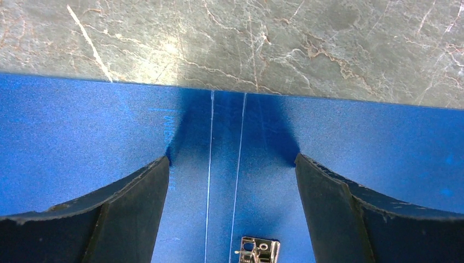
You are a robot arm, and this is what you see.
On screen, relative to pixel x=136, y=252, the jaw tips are higher.
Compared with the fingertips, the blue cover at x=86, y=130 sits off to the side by 87 mm to the left.
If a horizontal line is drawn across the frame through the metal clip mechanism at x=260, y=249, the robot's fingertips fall above it.
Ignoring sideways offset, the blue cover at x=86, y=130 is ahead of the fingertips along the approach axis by 10 mm.
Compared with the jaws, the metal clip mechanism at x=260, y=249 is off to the right.
